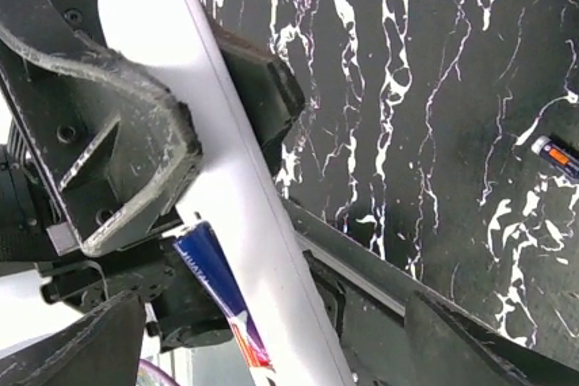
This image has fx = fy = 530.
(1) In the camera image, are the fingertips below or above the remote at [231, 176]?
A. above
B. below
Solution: B.
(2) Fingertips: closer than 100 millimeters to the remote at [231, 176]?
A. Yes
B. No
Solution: A.
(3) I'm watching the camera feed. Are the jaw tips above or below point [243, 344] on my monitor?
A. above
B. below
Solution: A.
